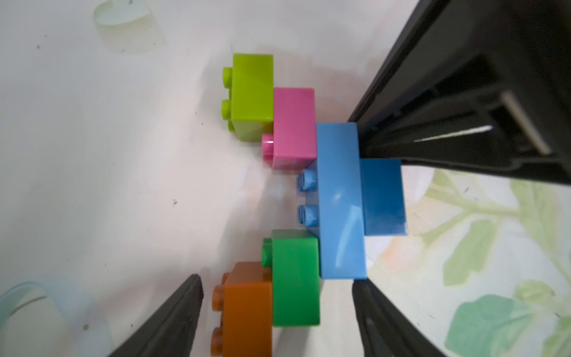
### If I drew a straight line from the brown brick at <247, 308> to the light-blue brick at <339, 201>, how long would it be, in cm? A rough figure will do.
Approximately 6 centimetres

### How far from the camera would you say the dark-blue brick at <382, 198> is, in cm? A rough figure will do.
Approximately 9 centimetres

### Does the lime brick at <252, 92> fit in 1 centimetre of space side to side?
No

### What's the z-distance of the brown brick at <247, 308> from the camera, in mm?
Approximately 83 millimetres

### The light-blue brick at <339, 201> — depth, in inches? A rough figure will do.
Approximately 4 inches

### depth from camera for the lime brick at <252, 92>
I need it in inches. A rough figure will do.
Approximately 4 inches

